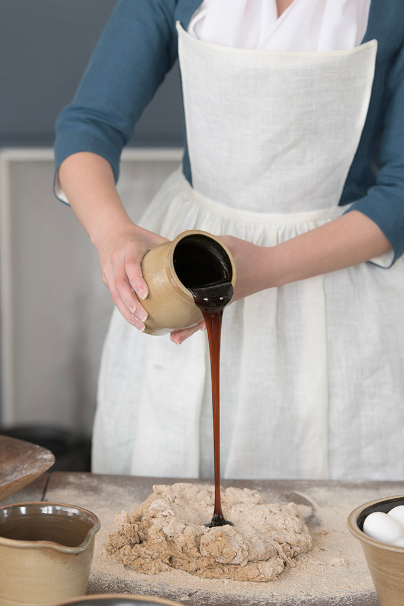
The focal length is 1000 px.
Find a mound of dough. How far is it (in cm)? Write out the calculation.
Pixel: (204, 546)
Edges: (114, 531), (310, 538)
Size in pixels = sqrt((310 - 114)**2 + (538 - 531)**2) = 196 px
True size ~ 20.5 cm
Distance = focal length * true size / size in pixels = 1000 * 20.5 / 196 = 104.6 cm
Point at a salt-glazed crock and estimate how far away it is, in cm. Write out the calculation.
Pixel: (175, 290)
Edges: (146, 331), (210, 234)
Size in pixels = sqrt((210 - 146)**2 + (331 - 234)**2) = 116 px
True size ~ 12.3 cm
Distance = focal length * true size / size in pixels = 1000 * 12.3 / 116 = 106.0 cm
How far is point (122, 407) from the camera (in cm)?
139.6
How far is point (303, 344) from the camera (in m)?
1.333
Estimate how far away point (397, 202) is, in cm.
127.3
